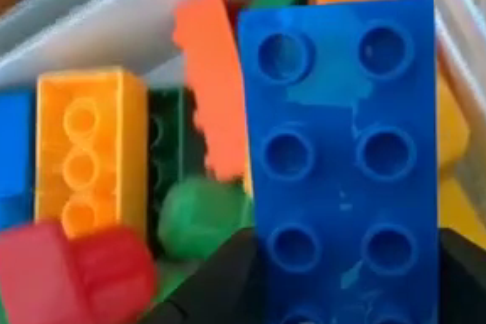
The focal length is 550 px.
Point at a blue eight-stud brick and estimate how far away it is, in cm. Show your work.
Pixel: (346, 172)
Endpoints: (254, 185), (436, 180)
Apparent span = √((436 - 254)² + (185 - 180)²) = 182 px
Physical span ≈ 3.1 cm
Distance from the camera = focal length × physical span / apparent span = 550 × 3.1 / 182 = 9.4 cm
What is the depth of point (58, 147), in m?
0.171
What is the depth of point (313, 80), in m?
0.093
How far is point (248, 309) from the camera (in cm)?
8.0
